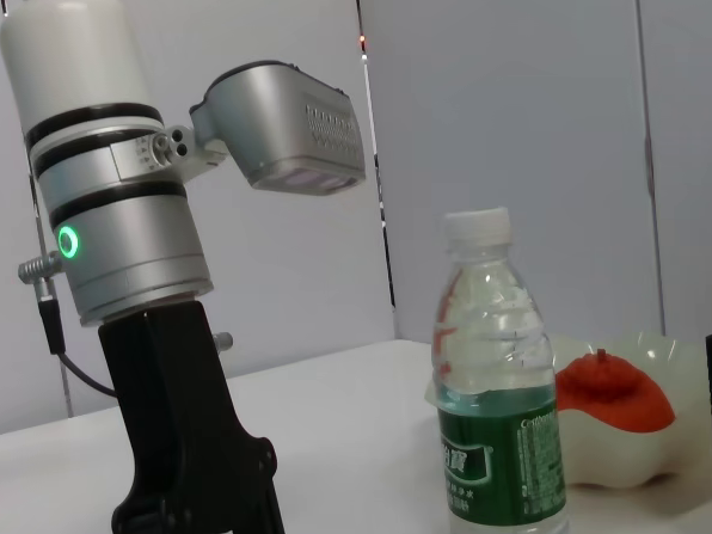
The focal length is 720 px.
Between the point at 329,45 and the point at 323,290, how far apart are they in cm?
30.4

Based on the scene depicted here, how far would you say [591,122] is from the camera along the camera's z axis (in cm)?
63.7

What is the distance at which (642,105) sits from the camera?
1.946 feet

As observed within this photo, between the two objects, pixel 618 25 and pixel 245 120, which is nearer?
pixel 245 120

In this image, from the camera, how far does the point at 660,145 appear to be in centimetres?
58.4

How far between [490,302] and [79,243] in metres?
0.184

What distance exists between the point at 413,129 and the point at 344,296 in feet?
0.744

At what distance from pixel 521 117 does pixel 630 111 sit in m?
0.126

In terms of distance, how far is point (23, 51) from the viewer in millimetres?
300

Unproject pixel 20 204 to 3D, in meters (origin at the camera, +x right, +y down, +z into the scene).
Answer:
(-0.345, -0.064, 0.756)

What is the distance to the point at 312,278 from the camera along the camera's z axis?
35.46 inches

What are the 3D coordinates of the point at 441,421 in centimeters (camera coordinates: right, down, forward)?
(4.3, 7.7, 36.2)

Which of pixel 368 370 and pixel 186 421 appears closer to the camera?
pixel 186 421

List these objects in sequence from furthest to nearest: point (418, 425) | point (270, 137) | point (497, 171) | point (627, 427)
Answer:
point (497, 171)
point (418, 425)
point (627, 427)
point (270, 137)

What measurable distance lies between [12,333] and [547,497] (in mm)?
607

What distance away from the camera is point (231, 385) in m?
0.809

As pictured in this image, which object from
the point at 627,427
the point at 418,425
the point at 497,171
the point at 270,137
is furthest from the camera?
the point at 497,171

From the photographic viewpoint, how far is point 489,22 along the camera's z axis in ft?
2.380

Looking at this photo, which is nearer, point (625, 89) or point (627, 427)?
point (627, 427)

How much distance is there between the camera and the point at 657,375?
538 millimetres

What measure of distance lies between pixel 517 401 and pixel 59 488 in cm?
37.9

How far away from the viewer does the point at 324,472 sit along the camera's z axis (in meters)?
0.514

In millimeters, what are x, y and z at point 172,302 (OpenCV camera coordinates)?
(-76, 15, 299)
